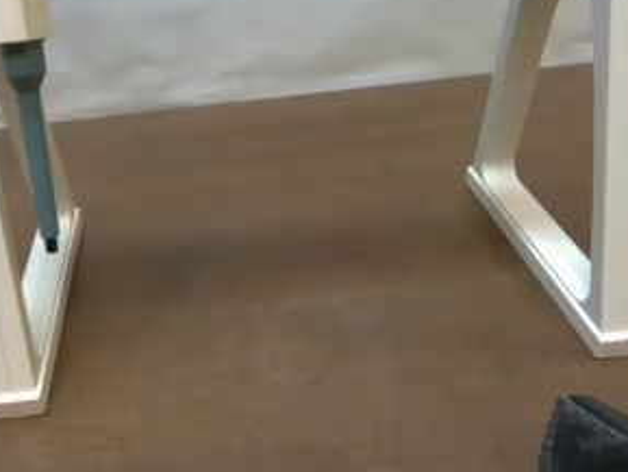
> Is the surface at (222, 314) more than 60 cm from where the picture was taken?
No
> Is the surface at (318, 375) more than 70 cm from where the picture was taken?
No
> Is the surface at (298, 331) more than 80 cm from where the picture was taken?
No
> Is the surface at (292, 351) more than 60 cm from where the picture was taken?
No
> Is the surface at (81, 216) more than 110 cm from where the picture was taken?
No
